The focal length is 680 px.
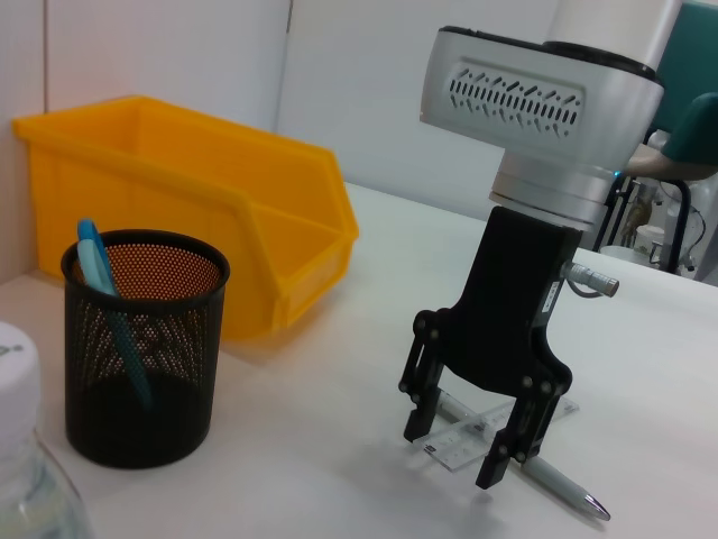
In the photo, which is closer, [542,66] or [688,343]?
[542,66]

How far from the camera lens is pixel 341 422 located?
16.82 inches

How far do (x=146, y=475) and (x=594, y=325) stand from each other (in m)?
0.419

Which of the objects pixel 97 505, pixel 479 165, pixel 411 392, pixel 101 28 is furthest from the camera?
pixel 479 165

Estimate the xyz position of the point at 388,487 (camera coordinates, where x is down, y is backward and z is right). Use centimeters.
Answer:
(12.0, -38.3, 2.1)

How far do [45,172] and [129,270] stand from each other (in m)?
0.142

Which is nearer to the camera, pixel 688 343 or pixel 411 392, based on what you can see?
pixel 411 392

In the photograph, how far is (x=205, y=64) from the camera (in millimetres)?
685

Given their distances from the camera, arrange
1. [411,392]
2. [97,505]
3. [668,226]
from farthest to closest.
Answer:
[668,226] → [411,392] → [97,505]

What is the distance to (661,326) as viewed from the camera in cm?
64.1

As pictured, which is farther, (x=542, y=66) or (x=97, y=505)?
(x=97, y=505)

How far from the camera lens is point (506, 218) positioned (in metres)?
0.325

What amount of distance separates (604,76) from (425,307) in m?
0.333

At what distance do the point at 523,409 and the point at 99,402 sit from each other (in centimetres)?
21.2

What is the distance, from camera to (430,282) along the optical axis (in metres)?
0.640

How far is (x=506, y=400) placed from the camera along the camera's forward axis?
0.486m

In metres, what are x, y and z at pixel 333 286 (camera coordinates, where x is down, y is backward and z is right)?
(0.013, -0.594, -0.015)

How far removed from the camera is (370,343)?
1.710 feet

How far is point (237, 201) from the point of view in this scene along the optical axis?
1.386ft

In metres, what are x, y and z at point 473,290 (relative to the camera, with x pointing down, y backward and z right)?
(0.009, -0.343, 0.062)

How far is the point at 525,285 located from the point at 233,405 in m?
0.199

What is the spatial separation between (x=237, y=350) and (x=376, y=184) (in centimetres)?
44.3

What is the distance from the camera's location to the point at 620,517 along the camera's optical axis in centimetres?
39.7
